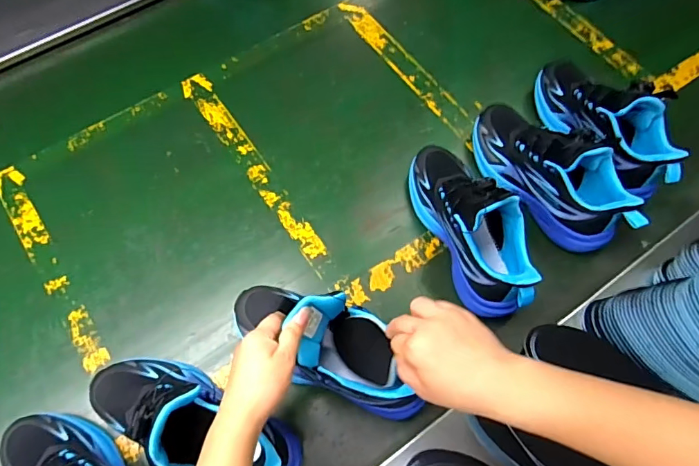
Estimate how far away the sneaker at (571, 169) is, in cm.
59.4
